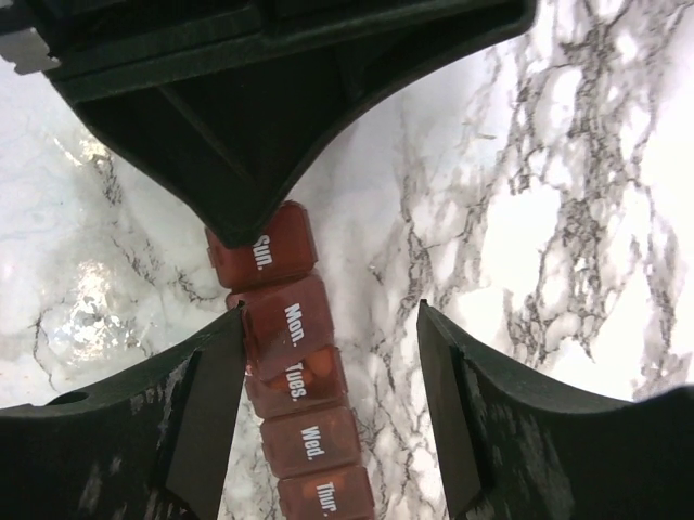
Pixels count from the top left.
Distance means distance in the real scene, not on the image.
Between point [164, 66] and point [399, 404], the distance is 18.1 cm.
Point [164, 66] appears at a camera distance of 8.4 cm.
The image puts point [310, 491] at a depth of 18.2 cm.
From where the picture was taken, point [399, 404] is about 21.3 cm away.
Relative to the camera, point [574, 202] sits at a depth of 21.9 cm.
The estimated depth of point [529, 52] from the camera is 20.1 cm.
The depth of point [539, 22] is 20.0 cm.
